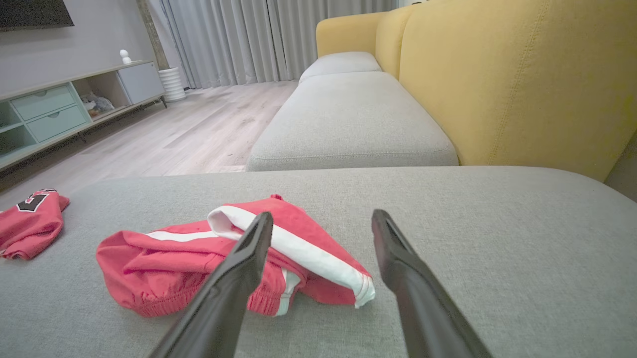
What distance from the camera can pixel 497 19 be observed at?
0.480 meters

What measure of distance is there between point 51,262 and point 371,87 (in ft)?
3.549

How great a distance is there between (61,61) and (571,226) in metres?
3.230

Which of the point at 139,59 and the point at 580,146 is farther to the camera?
the point at 139,59

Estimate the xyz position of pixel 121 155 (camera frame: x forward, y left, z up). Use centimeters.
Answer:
(170.6, 140.4, 31.2)

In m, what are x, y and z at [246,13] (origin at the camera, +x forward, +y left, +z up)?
(3.099, 0.932, 2.407)

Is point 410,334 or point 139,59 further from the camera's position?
point 139,59

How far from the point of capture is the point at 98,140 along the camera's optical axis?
206.2 centimetres

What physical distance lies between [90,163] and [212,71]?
98.21 inches

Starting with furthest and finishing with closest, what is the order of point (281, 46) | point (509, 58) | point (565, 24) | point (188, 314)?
1. point (281, 46)
2. point (509, 58)
3. point (565, 24)
4. point (188, 314)

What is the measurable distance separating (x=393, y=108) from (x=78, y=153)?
2363 mm

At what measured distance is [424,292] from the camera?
6.8cm

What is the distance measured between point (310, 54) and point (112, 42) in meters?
2.238

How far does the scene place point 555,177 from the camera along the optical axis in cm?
39.1

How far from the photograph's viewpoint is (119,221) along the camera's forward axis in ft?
1.246

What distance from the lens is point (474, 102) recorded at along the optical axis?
0.563m

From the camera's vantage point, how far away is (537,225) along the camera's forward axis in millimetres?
293

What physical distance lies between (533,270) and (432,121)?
1.872 feet

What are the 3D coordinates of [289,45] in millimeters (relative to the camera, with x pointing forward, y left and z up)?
(3286, 398, 2077)

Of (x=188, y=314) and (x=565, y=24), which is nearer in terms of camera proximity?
(x=188, y=314)

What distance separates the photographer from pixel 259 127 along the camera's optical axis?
6.242 ft

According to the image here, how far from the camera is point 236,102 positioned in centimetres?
266.7

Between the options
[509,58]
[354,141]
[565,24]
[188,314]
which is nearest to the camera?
[188,314]
